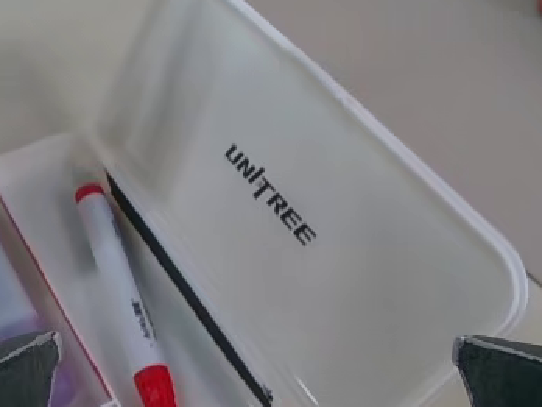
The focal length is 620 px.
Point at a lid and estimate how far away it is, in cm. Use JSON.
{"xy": [332, 254], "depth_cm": 20.9}
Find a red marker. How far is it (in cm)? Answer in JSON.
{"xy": [151, 375], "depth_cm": 22.2}
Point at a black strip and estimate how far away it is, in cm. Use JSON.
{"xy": [259, 390], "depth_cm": 22.3}
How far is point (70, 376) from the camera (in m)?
0.226
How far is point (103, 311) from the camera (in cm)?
24.7
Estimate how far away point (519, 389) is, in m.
0.085
